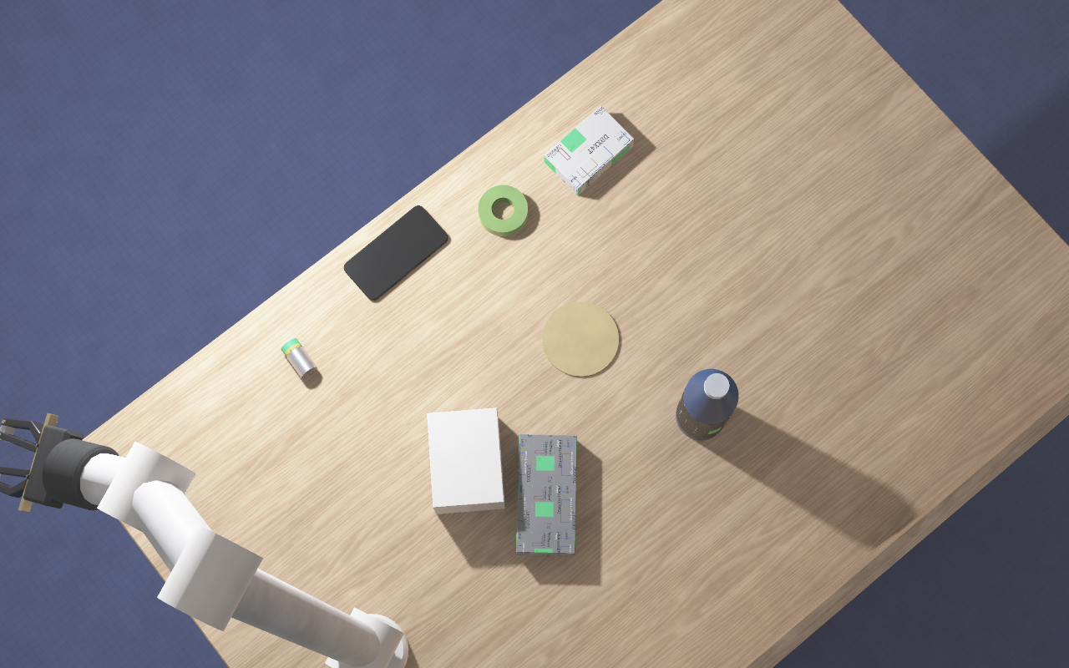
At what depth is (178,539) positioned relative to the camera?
1449 mm

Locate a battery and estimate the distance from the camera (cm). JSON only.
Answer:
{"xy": [299, 358], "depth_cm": 206.0}

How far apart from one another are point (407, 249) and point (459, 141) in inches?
37.04

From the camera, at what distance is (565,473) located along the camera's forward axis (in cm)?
201.2

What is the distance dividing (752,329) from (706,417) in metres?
0.224

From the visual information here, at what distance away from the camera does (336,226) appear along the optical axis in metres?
2.976

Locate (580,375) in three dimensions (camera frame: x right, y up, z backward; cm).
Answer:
(6.2, -5.6, -207.5)

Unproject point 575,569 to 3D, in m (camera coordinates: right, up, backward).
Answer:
(0.055, -0.310, -2.016)

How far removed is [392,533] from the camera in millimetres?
2029

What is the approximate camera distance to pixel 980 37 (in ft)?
10.059

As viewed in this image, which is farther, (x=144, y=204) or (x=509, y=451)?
(x=144, y=204)

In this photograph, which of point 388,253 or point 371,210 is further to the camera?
point 371,210

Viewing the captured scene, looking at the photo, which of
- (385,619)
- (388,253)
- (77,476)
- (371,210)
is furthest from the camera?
(371,210)

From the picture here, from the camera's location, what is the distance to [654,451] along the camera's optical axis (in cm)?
205.4

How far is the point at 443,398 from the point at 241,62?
49.62 inches

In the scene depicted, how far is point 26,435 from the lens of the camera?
288.0 centimetres

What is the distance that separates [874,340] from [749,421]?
0.208 m

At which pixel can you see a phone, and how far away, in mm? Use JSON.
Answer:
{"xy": [396, 252], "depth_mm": 2113}

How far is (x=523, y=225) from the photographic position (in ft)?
6.978
